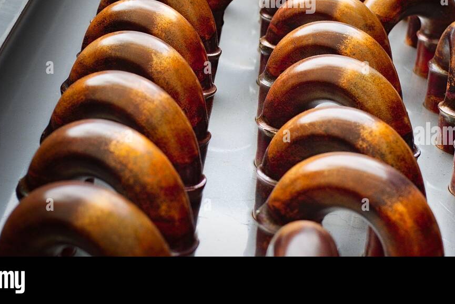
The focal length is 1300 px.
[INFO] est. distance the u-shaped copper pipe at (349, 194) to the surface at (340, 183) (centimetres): 0.3
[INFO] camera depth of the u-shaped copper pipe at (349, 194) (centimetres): 24.9
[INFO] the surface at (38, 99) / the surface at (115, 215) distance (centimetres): 8.5
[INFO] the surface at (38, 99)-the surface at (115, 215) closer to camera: surface at (115, 215)
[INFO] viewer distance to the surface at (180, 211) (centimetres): 25.2
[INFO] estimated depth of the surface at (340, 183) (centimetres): 24.9
